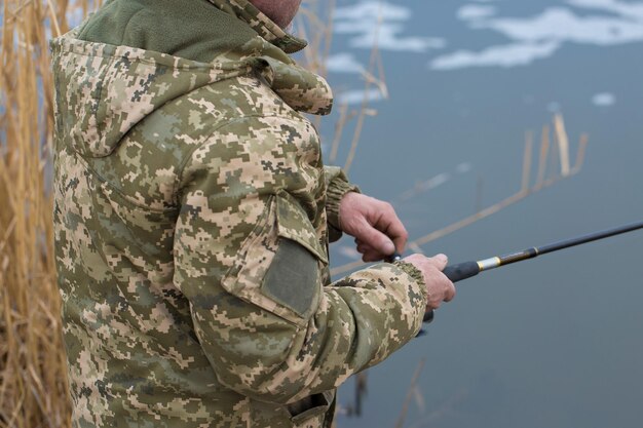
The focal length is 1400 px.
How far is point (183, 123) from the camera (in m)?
1.971
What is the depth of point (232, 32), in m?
2.048
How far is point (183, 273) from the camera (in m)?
1.988
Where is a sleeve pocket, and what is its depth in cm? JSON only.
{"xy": [280, 263], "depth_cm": 199.0}
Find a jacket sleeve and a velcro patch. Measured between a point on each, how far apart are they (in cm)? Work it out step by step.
Jacket sleeve: at (278, 270), depth: about 199.0 cm
Velcro patch: at (293, 277), depth: about 200.0 cm
Offset in the image plane: about 2.3 cm
Depth offset = 200.0 - 199.0 = 1.0 cm
Straight-line distance = sqrt(offset in the image plane^2 + depth offset^2) = sqrt(2.3^2 + 1.0^2) = 2.5 cm
